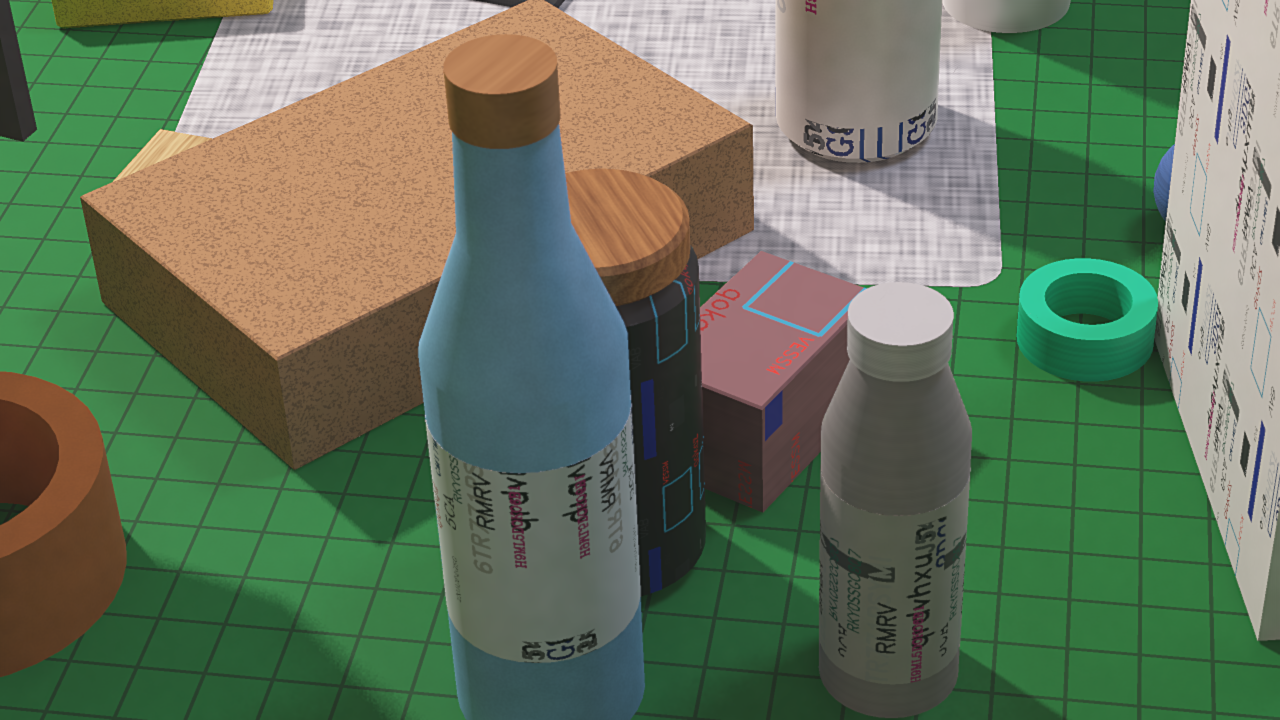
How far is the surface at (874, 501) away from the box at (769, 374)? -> 12.4 cm
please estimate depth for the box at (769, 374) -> 85.0 cm
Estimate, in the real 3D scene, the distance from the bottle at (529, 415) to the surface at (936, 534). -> 13.2 cm
